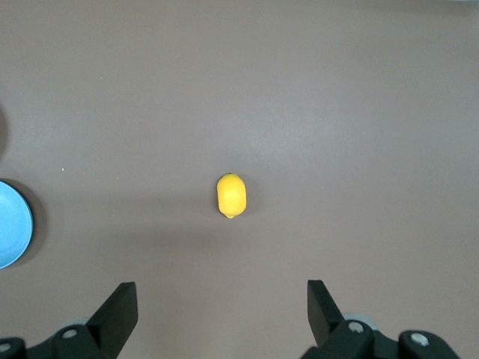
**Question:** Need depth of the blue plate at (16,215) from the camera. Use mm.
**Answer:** 613 mm

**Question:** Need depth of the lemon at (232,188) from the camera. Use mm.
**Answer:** 572 mm

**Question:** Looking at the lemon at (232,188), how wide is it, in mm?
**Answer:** 56 mm

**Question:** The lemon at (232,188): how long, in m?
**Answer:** 0.090 m

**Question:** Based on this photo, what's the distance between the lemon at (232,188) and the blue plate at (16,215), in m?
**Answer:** 0.469 m

